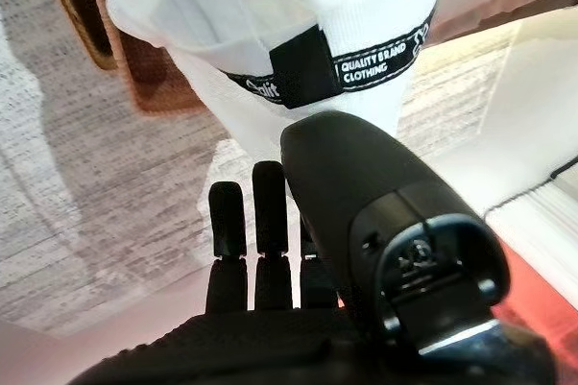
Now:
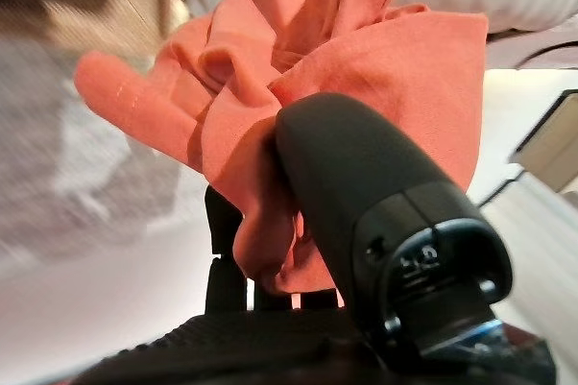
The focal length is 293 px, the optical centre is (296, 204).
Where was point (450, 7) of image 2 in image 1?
out of view
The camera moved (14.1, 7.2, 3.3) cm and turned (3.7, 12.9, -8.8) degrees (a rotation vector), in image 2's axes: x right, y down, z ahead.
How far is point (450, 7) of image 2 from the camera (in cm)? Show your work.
Same point in image 1: out of view, so can't triangulate
Depth by eye: about 50.7 cm
